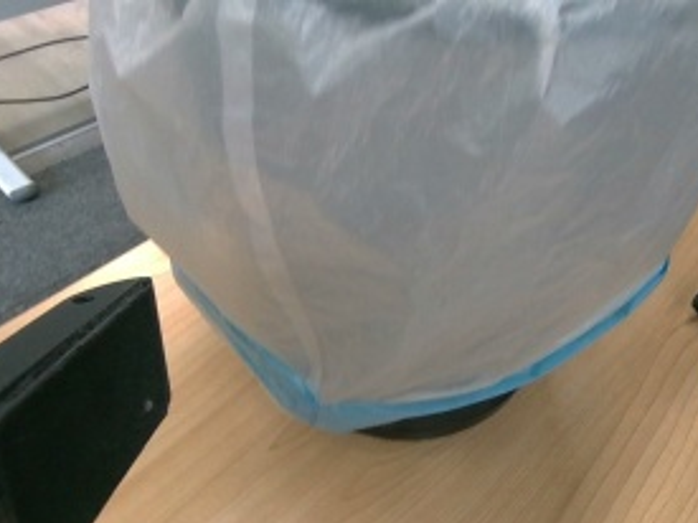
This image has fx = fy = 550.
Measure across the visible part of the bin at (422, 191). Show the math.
Real size ~ 20.9 cm
Edges: (128, 215), (691, 215)
Size in the image = 691 - 128 = 563 px
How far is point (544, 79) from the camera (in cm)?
12.6
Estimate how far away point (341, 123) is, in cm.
13.1
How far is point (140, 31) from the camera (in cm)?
14.4
